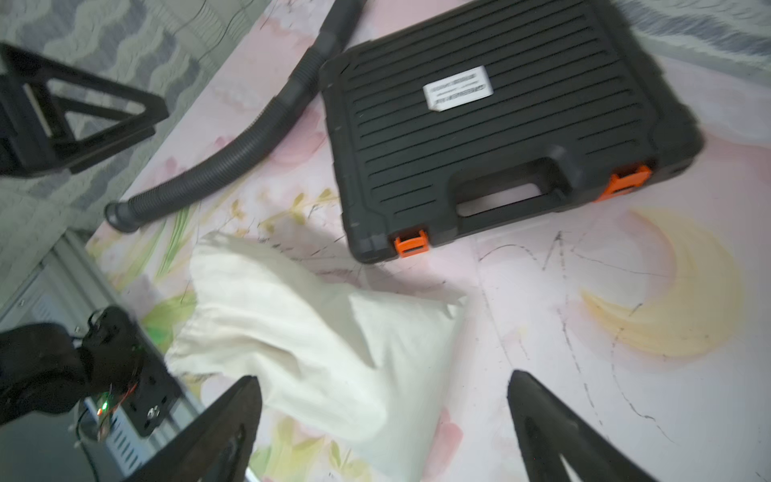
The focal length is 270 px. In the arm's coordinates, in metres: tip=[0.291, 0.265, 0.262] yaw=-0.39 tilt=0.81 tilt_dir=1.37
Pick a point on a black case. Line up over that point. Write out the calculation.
Black case: at (582, 116)
Going straight down, the gripper lands at: (417, 355)
Offset right in the image: about 0.178 m
Offset up in the image: about 0.218 m
Image right, in the arm's axes = (cos(yaw), sin(yaw)) = (cos(-0.39), sin(-0.39)) = (0.925, -0.380)
Image up, in the arm's axes = (-sin(yaw), cos(yaw)) = (0.380, 0.925)
Move = offset right * image right + offset up * image up = 0.178 * (0.925, -0.380) + 0.218 * (0.380, 0.925) = (0.247, 0.134) m
Goal = tip + move = (0.291, 0.265) + (0.247, 0.134) = (0.538, 0.399) m
Length of the move = sqrt(0.247^2 + 0.134^2) = 0.281 m
Lined up before the move (within 0.02 m)? 0.281 >= 0.02, so no
